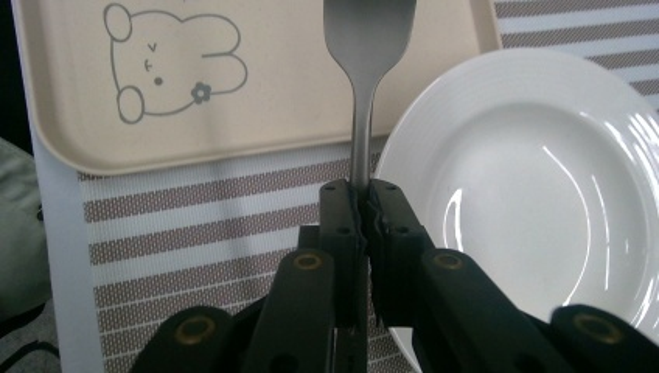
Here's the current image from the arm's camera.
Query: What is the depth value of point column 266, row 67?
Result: 20.1 cm.
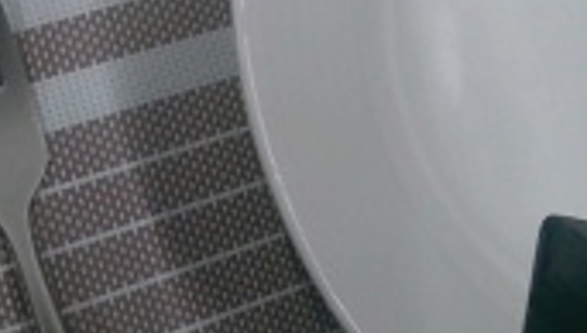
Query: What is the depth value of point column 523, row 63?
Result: 19.2 cm.
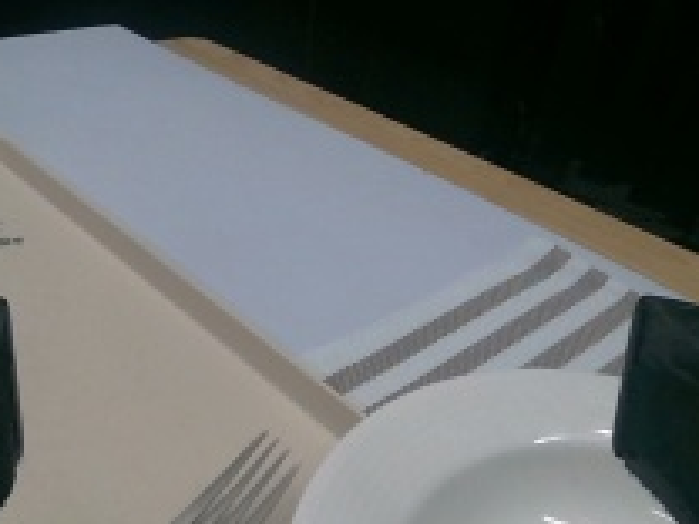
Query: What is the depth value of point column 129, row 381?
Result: 28.3 cm.
